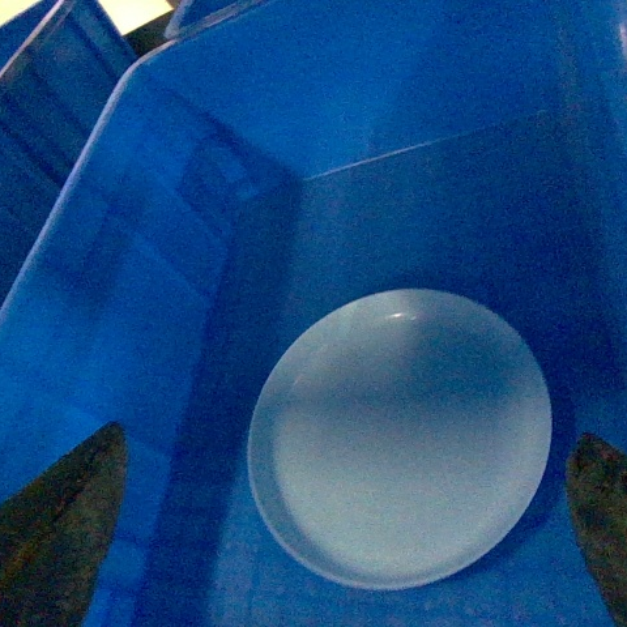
**Question:** how far sideways is the blue tray at (434, 222) from the tool tip
I need it in m. Leave out the unit. Positive means right.
**Answer:** 0.091

**Question:** tcp to the blue tray at (434, 222) along the approach axis, how far
I need it in m. Leave out the unit.
**Answer:** 0.322

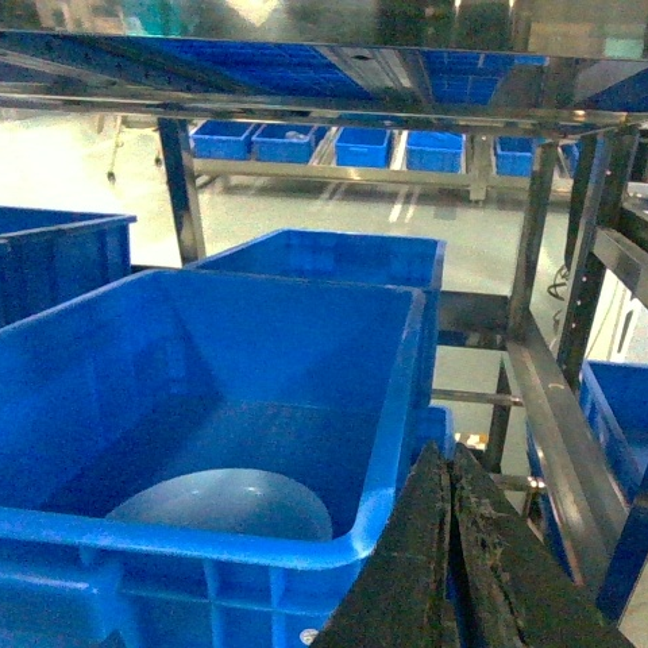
**Question:** how far sideways is the blue tray at (223, 502) from the tool tip
I need it in m. Leave out the unit. Use signs: + is right.
**Answer:** -0.168

**Question:** tcp to the blue tray at (223, 502) along the approach axis, how far
I need it in m. Leave out the unit.
**Answer:** 0.265

